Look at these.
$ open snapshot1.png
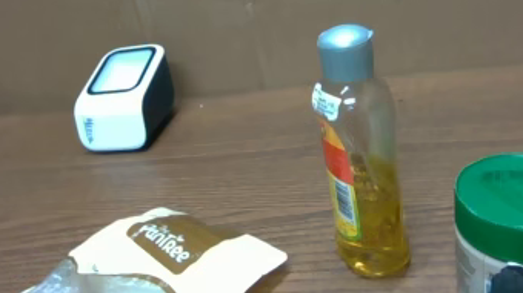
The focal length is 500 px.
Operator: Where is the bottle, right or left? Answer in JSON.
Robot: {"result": "right"}
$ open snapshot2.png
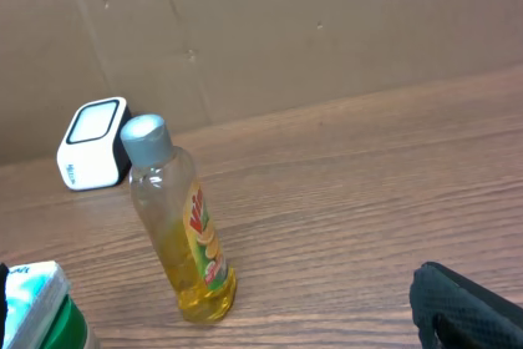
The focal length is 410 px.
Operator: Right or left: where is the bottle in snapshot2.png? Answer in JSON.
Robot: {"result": "left"}
